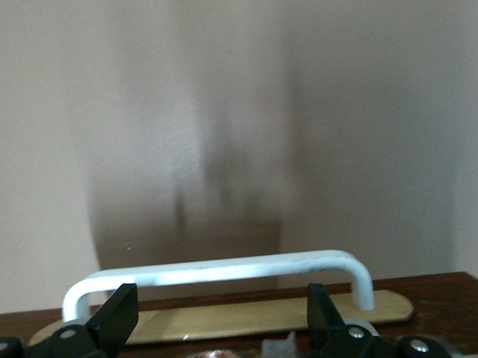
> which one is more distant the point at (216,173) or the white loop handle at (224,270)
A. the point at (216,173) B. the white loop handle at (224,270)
A
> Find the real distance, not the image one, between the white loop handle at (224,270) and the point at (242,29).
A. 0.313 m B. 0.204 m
B
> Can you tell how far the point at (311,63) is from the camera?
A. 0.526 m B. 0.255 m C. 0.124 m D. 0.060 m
B
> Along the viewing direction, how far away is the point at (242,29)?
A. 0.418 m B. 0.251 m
B
